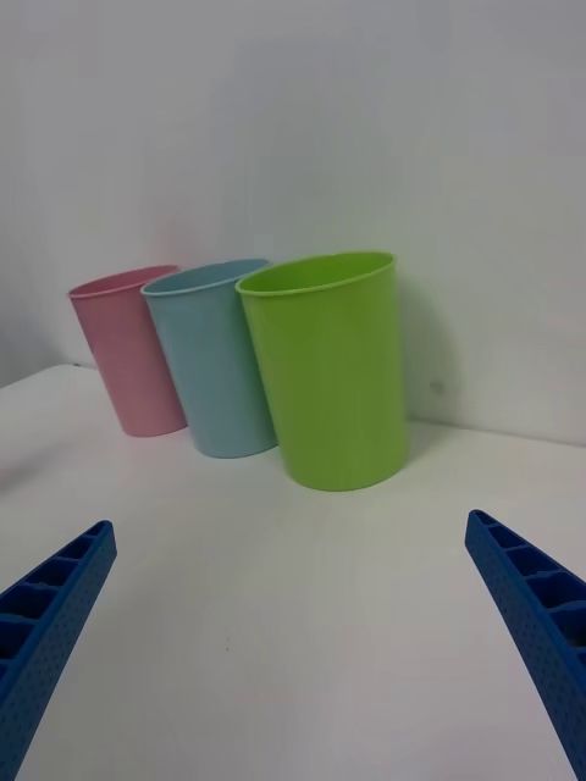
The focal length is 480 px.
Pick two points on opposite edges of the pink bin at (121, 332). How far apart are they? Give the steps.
Real span ≈ 26.7 cm
Opposite edges: (121, 274), (161, 434)
Apparent span = √((161 − 121)² + (434 − 274)²) = 165 px
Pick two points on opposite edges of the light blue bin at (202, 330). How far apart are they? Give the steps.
Real span ≈ 25.7 cm
Opposite edges: (204, 266), (212, 455)
Apparent span = √((212 − 204)² + (455 − 266)²) = 189 px
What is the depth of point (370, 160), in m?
0.507
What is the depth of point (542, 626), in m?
0.103
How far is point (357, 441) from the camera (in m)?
0.491
